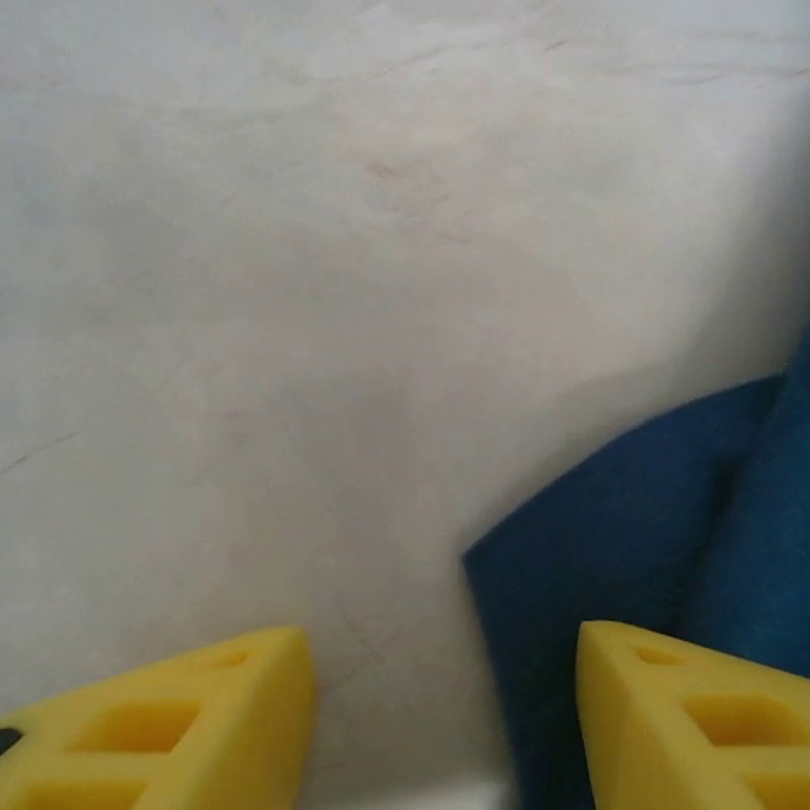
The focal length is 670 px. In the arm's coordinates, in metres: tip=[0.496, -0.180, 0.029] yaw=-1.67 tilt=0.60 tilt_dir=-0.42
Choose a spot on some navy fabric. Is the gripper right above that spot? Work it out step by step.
Navy fabric: pixel (790, 523)
Spot straight below the gripper: (435, 652)
Offset right in the image ≈ 0.053 m
Offset up in the image ≈ 0.017 m
Image right, in the arm's axes = (cos(yaw), sin(yaw)) = (cos(-1.67), sin(-1.67)) = (-0.099, -0.995)
Image up, in the arm's axes = (-sin(yaw), cos(yaw)) = (0.995, -0.099)
Move = offset right × image right + offset up × image up = 0.053 × (-0.099, -0.995) + 0.017 × (0.995, -0.099) = (0.012, -0.054) m
Target = tip + move = (0.496, -0.180) + (0.012, -0.054) = (0.508, -0.234) m
Distance to move = √(0.012² + (-0.054)²) = 0.055 m
Lined up (within 0.02 m)? 0.055 ≥ 0.02, so no
